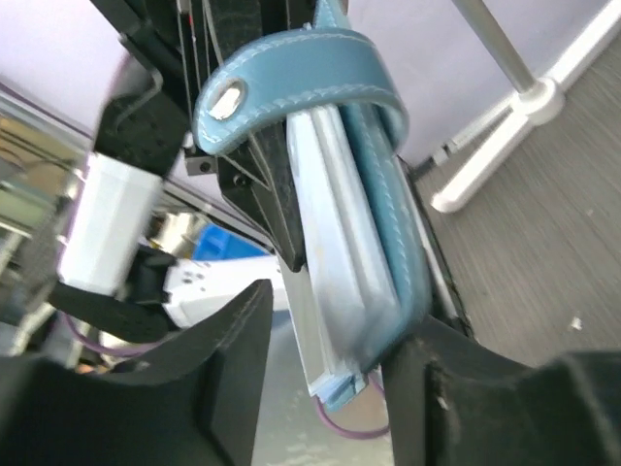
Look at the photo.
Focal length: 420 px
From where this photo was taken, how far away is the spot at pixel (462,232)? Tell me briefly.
Maybe 21.3 inches.
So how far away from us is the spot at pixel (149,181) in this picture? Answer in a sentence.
That's 13.2 inches.
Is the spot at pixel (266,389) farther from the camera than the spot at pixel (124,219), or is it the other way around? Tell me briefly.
Probably the spot at pixel (266,389).
